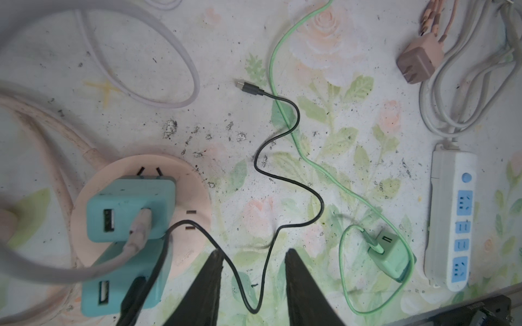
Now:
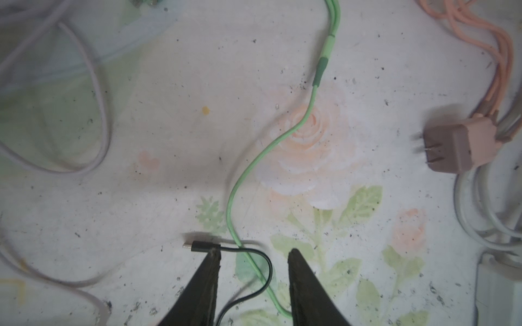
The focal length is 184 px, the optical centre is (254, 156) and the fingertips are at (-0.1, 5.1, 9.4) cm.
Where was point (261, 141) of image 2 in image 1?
[294, 22]
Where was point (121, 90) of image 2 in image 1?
out of view
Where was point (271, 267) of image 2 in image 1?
[298, 117]
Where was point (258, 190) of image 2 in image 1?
[290, 59]
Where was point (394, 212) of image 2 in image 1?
[381, 99]
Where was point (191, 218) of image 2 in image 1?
[241, 68]
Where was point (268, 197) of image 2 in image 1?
[297, 66]
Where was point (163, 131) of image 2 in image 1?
out of view
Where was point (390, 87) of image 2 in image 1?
[381, 7]
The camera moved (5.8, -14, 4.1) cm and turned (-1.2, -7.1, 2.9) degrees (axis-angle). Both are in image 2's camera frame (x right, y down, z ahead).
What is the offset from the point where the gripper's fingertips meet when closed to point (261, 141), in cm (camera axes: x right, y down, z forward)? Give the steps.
Match in image 1: (294, 22)
Lens distortion: small
Corrected for the turn = (294, 22) rotated by (1.2, 7.1, -2.9) degrees = (312, 9)
Parallax in y = 9 - 141 = -132 px
Pixels from centre = 9 - 156 = -147 px
Depth = (focal length * move down - pixels from centre * move ahead) / parallax = (184 * (-14) - (-147) * 4.1) / (-132) = (-2576 - (-602.7)) / (-132) = -1973.3 / (-132) = 14.9 cm
Right of the camera = (x - centre x) * depth / focal length = (261 - 254) * 14.9 / 184 = 0.6 cm
Down from the camera = (y - centre y) * depth / focal length = (141 - 156) * 14.9 / 184 = -1.2 cm
Offset = (right, down, depth) - fingertips = (0.6, -1.2, 14.9) - (-0.1, 5.1, 9.4) = (0.7, -6.3, 5.5) cm
Between the fingers? no
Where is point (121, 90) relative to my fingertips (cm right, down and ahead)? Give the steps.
Match in image 1: out of view, so can't triangulate
Depth by eye ~ 14.1 cm
Right of the camera ~ -10.2 cm
Down from the camera ~ -4.7 cm
Offset = (right, down, depth) - fingertips = (-10.2, -4.7, 14.1) - (-0.1, 5.1, 9.4) = (-10.1, -9.8, 4.7) cm
Between the fingers? no
